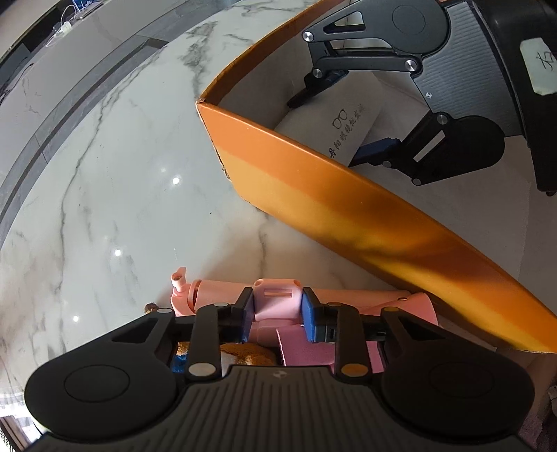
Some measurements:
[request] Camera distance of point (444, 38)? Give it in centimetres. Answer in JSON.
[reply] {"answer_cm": 9.2}
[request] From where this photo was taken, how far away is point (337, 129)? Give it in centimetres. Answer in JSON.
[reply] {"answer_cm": 18.8}
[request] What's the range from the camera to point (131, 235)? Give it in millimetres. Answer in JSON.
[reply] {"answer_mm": 216}
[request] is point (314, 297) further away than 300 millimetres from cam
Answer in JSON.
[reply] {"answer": false}
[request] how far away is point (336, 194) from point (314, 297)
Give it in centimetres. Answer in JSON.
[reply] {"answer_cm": 5.0}
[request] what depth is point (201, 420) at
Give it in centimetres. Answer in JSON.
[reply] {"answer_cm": 4.2}
